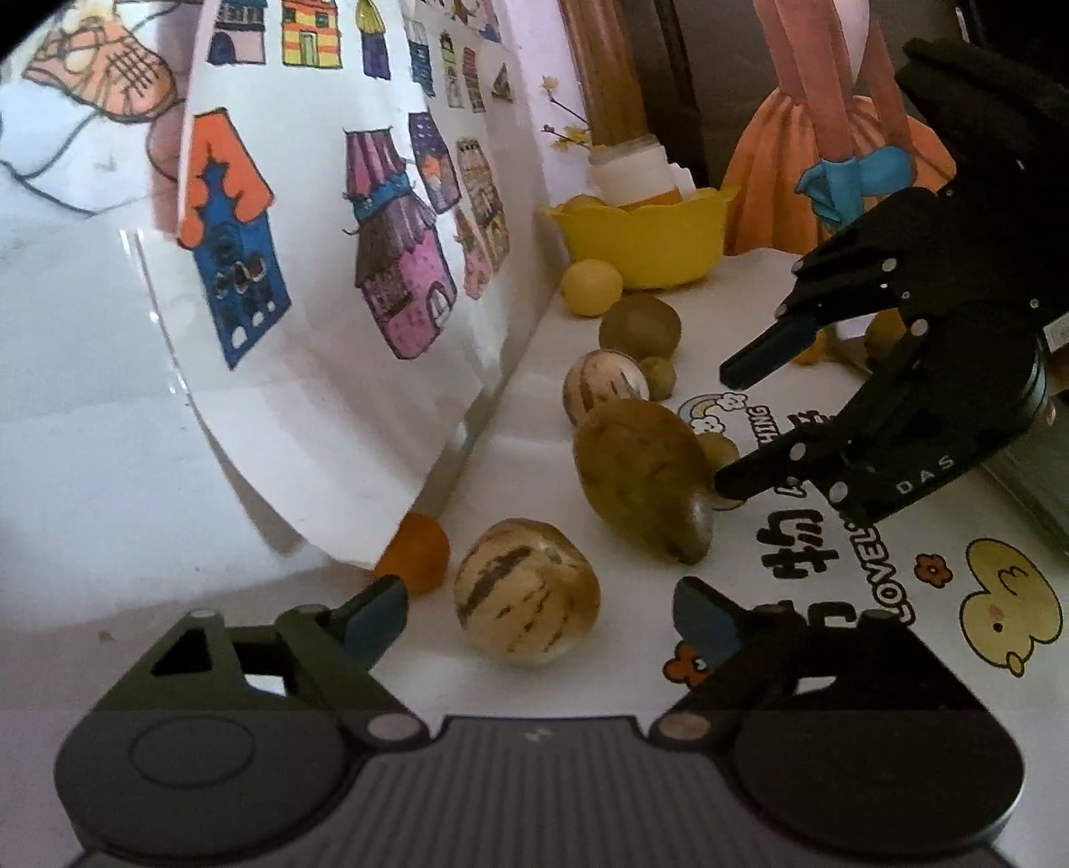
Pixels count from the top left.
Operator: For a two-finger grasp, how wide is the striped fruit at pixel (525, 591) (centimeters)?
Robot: 4.5 centimeters
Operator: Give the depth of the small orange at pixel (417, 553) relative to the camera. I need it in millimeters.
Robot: 189 millimeters
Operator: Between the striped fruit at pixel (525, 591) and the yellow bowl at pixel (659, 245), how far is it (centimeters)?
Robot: 40.9 centimeters
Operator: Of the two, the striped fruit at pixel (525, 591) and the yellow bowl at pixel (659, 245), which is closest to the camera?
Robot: The striped fruit
